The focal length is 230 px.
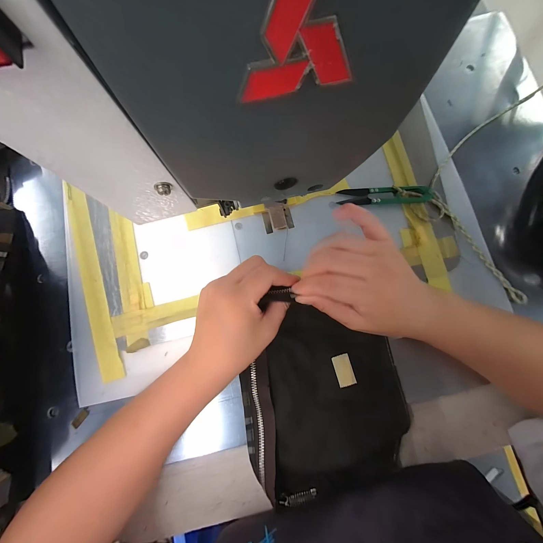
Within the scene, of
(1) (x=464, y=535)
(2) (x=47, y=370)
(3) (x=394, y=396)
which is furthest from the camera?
(2) (x=47, y=370)

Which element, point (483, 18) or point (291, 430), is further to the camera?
point (483, 18)

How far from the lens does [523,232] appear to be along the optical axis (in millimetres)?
291

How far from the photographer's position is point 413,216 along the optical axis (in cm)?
27.6

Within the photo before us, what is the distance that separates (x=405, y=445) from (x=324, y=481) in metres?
0.096

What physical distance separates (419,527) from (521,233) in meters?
0.338

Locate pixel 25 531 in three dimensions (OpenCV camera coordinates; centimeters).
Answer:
(-18.6, 19.7, 17.5)

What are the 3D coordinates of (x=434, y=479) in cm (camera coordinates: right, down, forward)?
(14.6, 18.7, 20.7)

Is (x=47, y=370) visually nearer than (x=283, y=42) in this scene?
No

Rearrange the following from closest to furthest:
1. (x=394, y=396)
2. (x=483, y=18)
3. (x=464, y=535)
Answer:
(x=464, y=535)
(x=394, y=396)
(x=483, y=18)

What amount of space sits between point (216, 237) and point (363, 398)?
240 mm

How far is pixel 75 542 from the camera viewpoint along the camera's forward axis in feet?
0.571

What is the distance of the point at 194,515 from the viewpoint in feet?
0.786

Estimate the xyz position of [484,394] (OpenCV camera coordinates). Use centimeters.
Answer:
(22.6, 13.1, 24.6)

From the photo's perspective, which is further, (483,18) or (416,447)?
(483,18)

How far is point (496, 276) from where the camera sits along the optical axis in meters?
0.264

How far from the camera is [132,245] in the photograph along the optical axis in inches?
10.80

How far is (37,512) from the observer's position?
17.9 cm

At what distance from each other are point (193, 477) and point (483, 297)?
37.4 centimetres

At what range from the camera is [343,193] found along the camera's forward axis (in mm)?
285

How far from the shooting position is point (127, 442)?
0.189m

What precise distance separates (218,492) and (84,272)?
0.282m

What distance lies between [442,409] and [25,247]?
1.691 ft
